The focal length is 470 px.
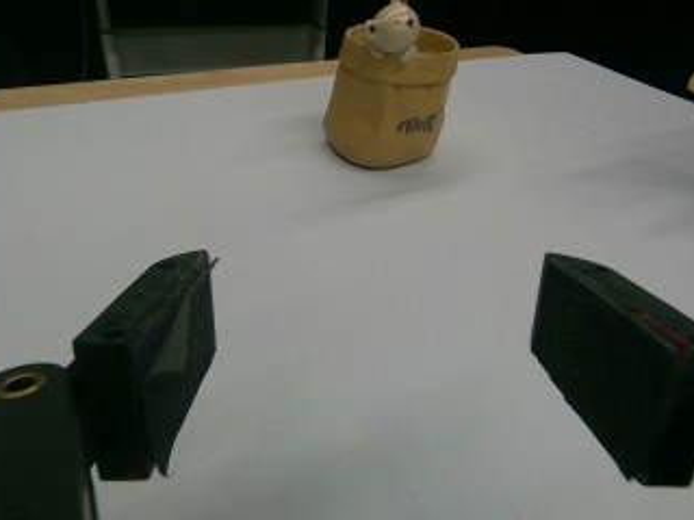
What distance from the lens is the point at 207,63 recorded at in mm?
1645

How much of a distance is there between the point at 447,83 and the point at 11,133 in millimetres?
298

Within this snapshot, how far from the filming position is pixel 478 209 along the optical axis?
12.13 inches

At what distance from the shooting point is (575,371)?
0.293 ft

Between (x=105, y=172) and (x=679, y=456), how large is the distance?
12.04 inches

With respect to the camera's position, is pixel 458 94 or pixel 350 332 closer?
pixel 350 332

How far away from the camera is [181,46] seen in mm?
1566

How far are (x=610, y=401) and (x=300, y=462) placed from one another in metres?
0.11

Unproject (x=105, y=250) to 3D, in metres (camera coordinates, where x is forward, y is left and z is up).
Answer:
(0.233, 0.122, 0.005)

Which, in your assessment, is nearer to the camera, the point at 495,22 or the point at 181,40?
the point at 495,22

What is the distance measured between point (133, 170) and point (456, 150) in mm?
235

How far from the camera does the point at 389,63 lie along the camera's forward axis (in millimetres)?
285

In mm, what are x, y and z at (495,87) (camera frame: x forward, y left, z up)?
(495, -154, 180)

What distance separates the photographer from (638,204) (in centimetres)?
33.9

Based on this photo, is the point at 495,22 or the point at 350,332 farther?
the point at 495,22

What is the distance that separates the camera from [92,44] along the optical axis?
1458 millimetres

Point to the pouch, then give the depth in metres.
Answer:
[391,102], 0.299 metres

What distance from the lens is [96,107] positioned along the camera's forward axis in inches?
13.99
